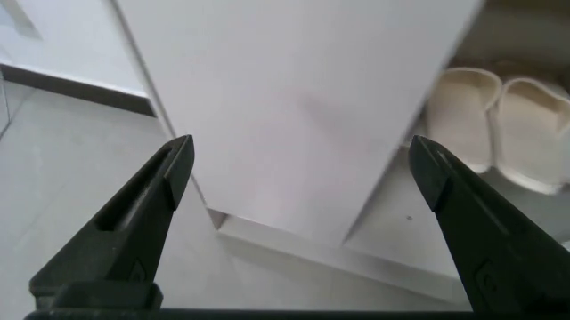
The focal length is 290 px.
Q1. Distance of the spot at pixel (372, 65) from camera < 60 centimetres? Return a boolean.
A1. true

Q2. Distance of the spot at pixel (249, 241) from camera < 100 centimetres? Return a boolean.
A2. true

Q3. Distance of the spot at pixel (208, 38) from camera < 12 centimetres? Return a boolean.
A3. false

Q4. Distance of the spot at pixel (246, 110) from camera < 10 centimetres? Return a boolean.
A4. false

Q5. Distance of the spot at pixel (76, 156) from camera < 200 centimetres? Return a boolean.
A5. true

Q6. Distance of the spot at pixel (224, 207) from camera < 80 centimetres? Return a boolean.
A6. true

